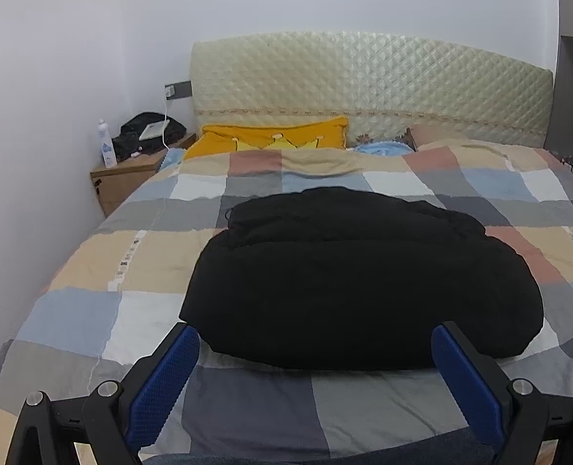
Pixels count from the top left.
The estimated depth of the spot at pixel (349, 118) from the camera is 119.5 centimeters.
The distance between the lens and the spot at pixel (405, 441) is 27.8 centimeters.
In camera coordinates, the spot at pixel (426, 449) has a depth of 25.4 centimeters.
